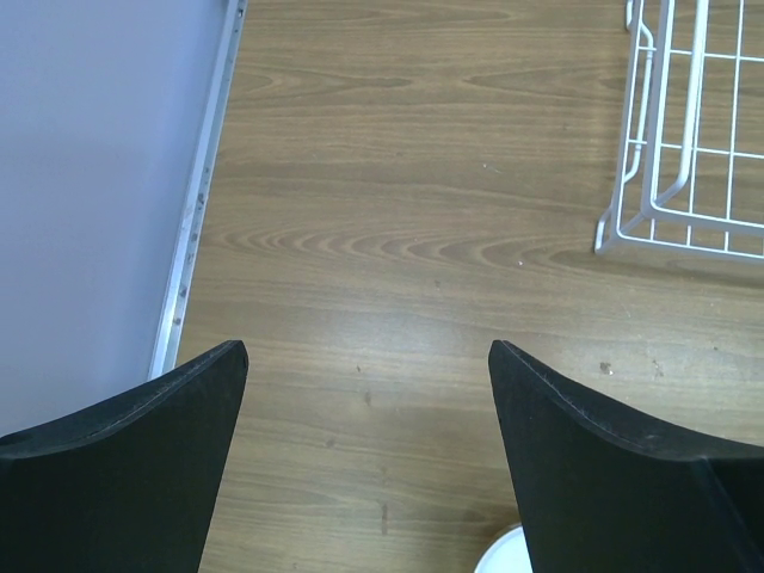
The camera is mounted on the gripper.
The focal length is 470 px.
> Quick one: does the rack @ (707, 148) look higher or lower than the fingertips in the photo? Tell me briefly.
The rack @ (707, 148) is higher in the photo.
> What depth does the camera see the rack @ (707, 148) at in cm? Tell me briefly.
The distance between the lens and the rack @ (707, 148) is 40 centimetres.
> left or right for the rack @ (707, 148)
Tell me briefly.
Relative to the gripper, the rack @ (707, 148) is on the right.
